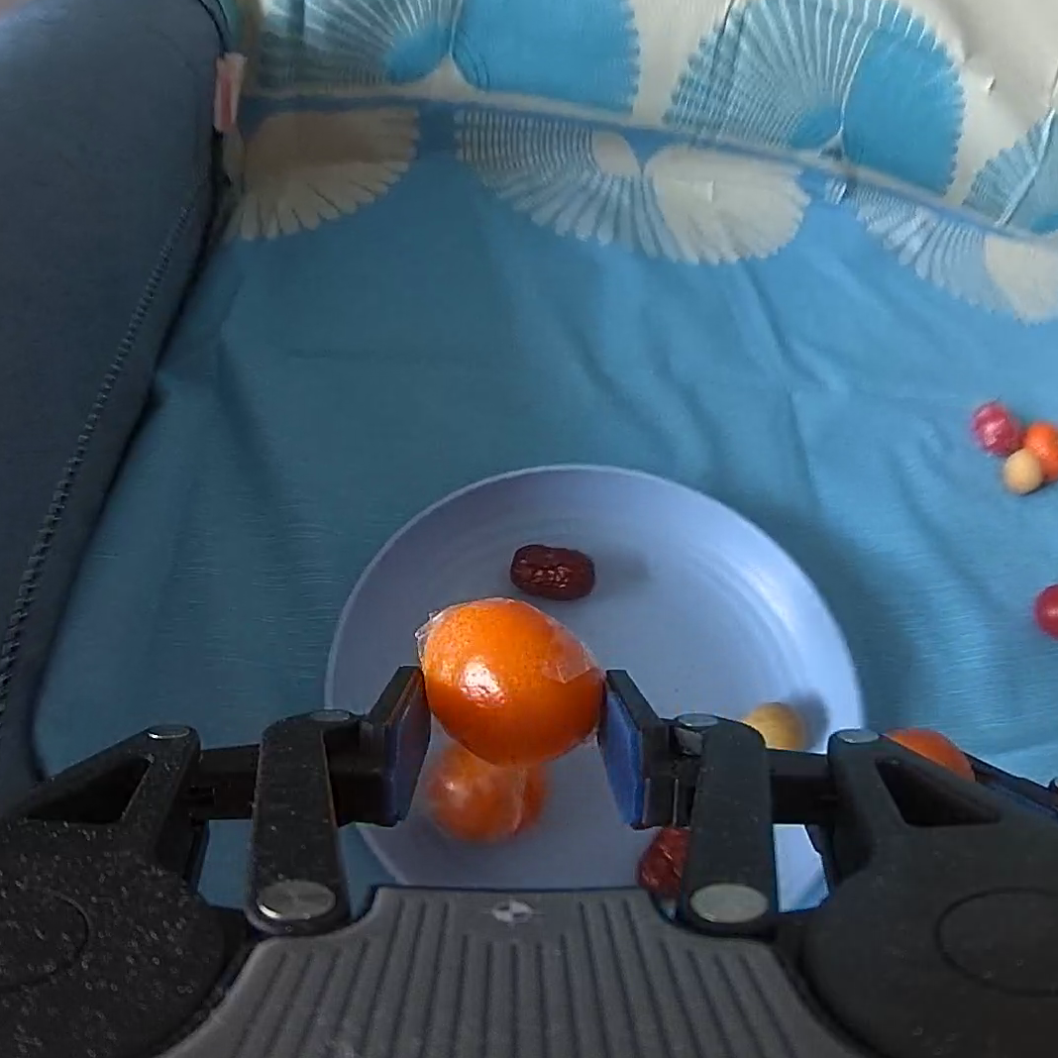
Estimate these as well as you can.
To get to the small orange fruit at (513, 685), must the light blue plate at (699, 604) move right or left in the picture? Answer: left
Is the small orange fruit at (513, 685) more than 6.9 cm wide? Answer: no
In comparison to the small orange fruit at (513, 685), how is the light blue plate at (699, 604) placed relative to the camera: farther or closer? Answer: farther
